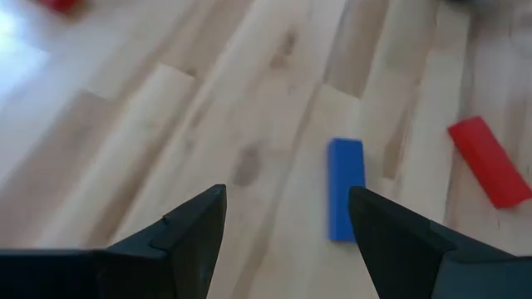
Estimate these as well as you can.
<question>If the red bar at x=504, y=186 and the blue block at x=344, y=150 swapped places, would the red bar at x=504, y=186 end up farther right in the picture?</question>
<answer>no</answer>
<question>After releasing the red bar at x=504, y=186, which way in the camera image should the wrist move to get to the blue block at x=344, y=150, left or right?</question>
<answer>left</answer>
